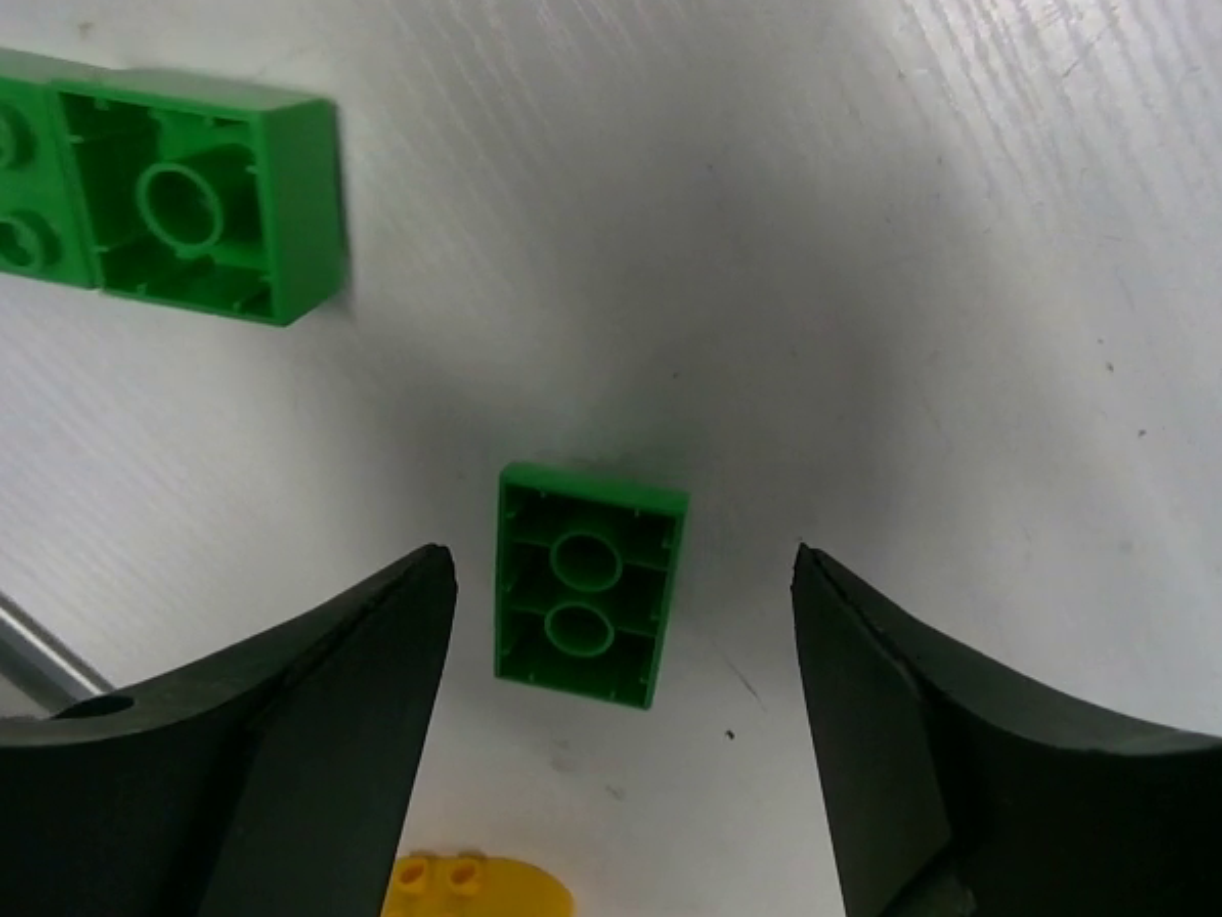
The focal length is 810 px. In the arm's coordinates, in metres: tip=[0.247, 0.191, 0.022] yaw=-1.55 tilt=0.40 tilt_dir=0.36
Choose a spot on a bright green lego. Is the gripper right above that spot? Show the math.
Bright green lego: pixel (588, 543)
Where the gripper would land: (621, 564)
Gap right in the picture ≈ -0.006 m
Gap up in the picture ≈ 0.006 m
Picture right, in the arm's axes = (cos(yaw), sin(yaw)) = (cos(-1.55), sin(-1.55)) = (0.021, -1.000)
Picture up, in the arm's axes = (-sin(yaw), cos(yaw)) = (1.000, 0.021)
Move = gap right × picture right + gap up × picture up = -0.006 × (0.021, -1.000) + 0.006 × (1.000, 0.021) = (0.006, 0.006) m
New position = tip + move = (0.247, 0.191) + (0.006, 0.006) = (0.253, 0.197) m
Length of the move = √(0.006² + 0.006²) = 0.008 m
Lined up (within 0.02 m)? 0.008 < 0.02, so yes
